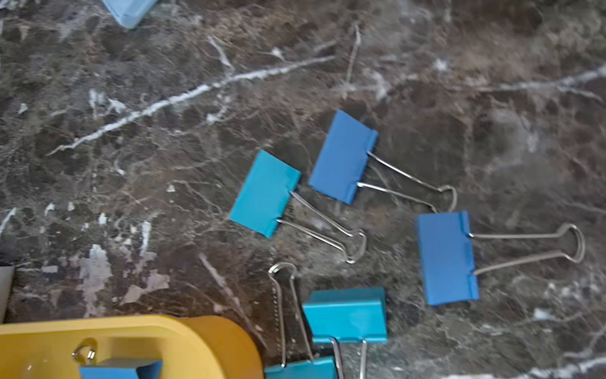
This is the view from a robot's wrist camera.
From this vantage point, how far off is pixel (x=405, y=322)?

Pixel (x=405, y=322) has a depth from the camera of 7.9 in.

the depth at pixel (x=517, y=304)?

From the lens, pixel (x=517, y=304) is about 7.1 in away.

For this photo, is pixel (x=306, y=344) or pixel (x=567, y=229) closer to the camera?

Looking at pixel (x=306, y=344) and pixel (x=567, y=229), the camera sits closer to pixel (x=567, y=229).

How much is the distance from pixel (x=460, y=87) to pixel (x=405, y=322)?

From pixel (x=460, y=87) to pixel (x=405, y=322) it is 6.0 in.

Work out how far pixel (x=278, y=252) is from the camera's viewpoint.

Seen from the camera, pixel (x=278, y=252) lies at a depth of 9.5 in.

